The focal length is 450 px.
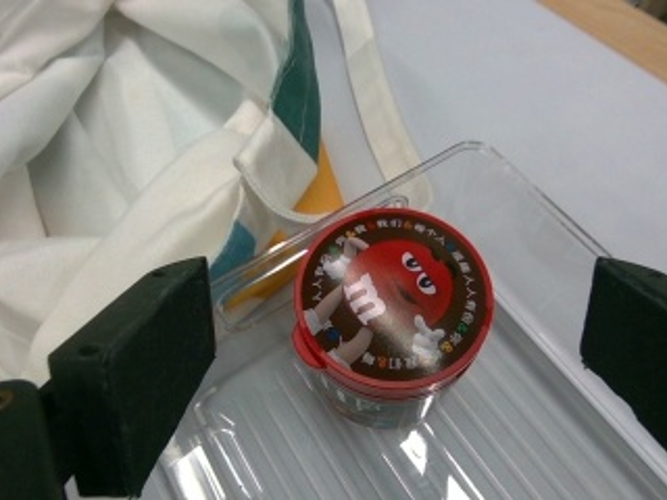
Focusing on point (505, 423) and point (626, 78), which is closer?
point (505, 423)

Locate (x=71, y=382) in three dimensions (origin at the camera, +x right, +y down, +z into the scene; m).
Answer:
(-0.035, 0.018, 0.062)

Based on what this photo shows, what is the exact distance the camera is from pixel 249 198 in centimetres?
15.9

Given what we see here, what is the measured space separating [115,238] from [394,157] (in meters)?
0.162

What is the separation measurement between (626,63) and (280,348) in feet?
1.018

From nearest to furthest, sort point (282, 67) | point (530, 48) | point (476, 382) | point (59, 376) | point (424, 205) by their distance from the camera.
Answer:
point (59, 376) < point (282, 67) < point (476, 382) < point (424, 205) < point (530, 48)

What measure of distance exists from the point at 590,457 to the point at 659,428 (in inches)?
5.46

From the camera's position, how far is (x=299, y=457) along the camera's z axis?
0.624 ft

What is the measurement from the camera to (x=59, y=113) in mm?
265

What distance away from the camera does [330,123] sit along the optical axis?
291mm

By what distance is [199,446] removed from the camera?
0.641 ft

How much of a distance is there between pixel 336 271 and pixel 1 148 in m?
0.182

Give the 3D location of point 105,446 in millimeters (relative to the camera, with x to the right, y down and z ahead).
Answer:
(-32, 27, 64)

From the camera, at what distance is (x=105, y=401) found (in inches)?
2.46

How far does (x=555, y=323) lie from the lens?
0.217 meters

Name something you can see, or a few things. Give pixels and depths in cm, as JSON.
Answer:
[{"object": "red lid", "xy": [392, 303], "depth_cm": 14.2}]

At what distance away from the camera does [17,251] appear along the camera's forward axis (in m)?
0.197

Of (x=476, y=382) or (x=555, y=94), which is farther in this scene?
(x=555, y=94)
